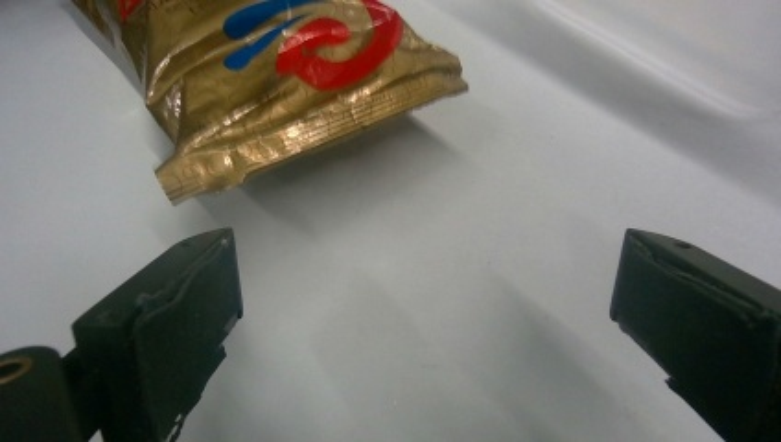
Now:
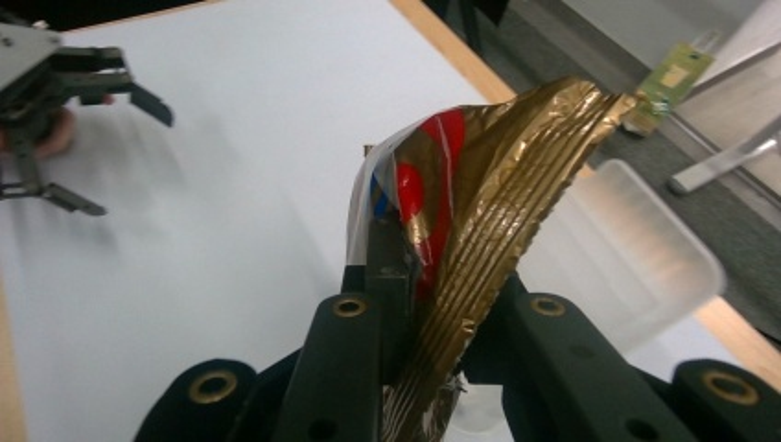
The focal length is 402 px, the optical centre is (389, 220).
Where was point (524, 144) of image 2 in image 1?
moved
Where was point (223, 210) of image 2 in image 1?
out of view
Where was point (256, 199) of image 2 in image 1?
out of view
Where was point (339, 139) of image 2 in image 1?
out of view
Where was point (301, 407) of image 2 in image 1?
on the gripper
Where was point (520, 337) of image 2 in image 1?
on the gripper
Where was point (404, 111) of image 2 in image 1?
out of view
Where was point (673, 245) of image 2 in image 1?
out of view
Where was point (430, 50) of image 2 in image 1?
out of view
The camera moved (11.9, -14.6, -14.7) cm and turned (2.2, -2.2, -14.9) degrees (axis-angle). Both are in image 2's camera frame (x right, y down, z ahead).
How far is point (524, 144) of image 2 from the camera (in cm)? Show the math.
In image 1: it moved, so can't triangulate
Depth ≈ 7.5 cm
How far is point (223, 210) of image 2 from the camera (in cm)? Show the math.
In image 1: out of view, so can't triangulate
Depth ≈ 37.6 cm
